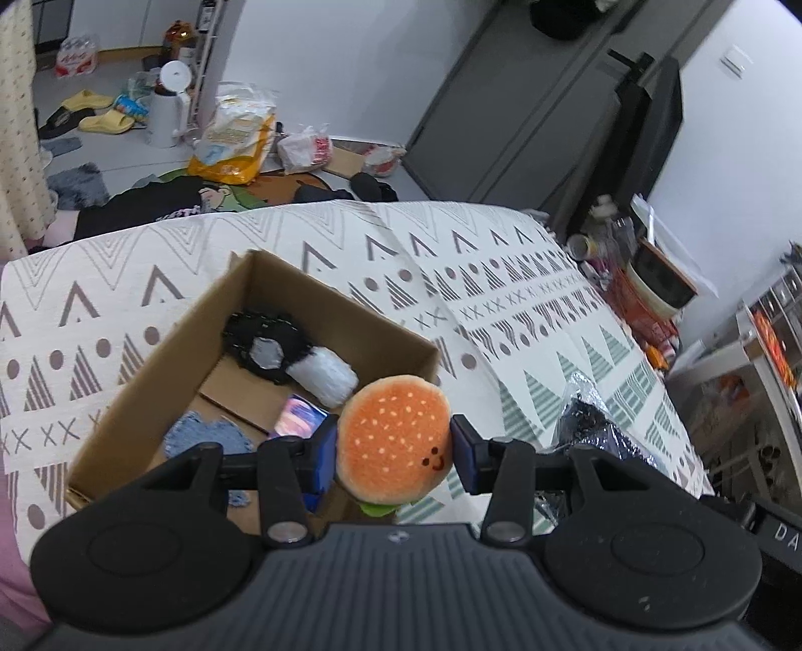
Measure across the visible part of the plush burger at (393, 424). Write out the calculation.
Physical size ≈ 4.8 cm
Edge pixels: (392, 506), (395, 376)
Size in pixels = √((395 - 392)² + (506 - 376)²) = 130 px
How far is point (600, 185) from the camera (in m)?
0.704
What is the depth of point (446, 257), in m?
0.493
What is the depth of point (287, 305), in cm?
26.4
